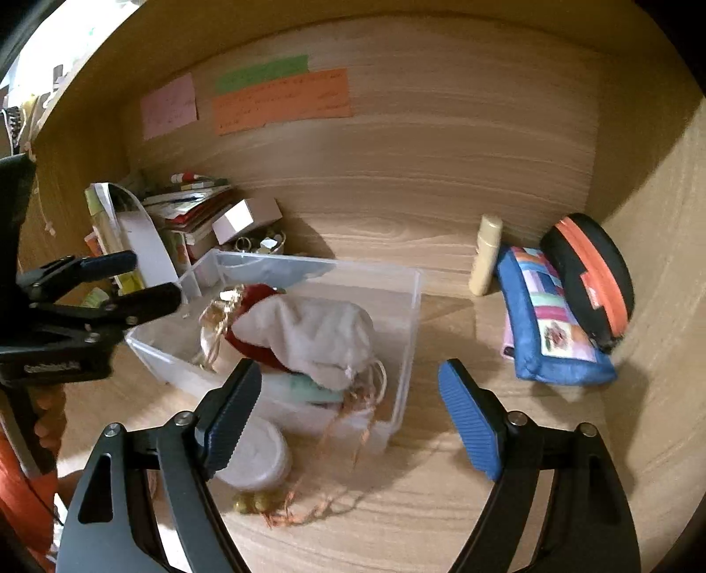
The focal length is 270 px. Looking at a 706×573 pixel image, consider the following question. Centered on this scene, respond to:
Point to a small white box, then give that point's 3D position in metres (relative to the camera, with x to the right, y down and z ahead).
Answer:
[247, 216], at (-0.126, -0.095, 0.312)

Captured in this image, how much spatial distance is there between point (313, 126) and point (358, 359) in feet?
0.928

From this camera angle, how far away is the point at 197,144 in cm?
33.1

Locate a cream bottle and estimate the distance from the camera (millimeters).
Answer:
[486, 255], 283 millimeters

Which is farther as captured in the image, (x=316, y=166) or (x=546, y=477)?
(x=316, y=166)

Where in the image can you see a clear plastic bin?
[411, 308]

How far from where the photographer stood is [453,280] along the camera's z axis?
352 mm

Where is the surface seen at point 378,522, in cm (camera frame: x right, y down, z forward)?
(2.0, 16.4, 14.2)

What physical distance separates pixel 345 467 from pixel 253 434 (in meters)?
0.075

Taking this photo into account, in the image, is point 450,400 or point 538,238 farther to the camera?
point 538,238

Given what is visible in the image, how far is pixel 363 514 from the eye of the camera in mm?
148

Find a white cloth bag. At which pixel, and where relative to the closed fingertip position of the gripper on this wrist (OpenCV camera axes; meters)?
(318, 335), offset (-0.020, -0.011, 0.030)

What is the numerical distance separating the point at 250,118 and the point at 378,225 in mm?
234

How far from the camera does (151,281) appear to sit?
1.189 ft

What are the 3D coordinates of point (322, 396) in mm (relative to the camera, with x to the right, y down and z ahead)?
(-21, 77, 192)

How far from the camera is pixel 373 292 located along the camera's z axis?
283mm

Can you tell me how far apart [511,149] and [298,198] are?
0.284 metres

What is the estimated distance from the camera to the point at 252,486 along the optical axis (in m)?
0.147

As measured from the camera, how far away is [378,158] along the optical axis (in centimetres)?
29.9

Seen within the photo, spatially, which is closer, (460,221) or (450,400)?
(450,400)

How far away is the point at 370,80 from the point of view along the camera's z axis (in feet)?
0.788

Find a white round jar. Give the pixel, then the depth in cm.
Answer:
[256,454], 16.5 cm
